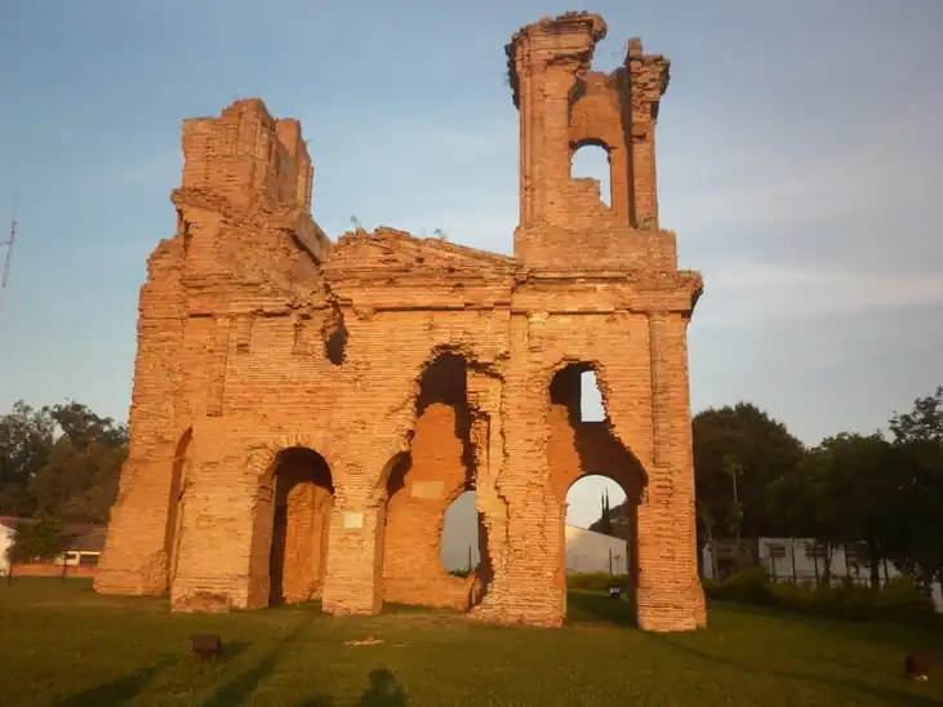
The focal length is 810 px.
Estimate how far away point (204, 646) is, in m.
8.812
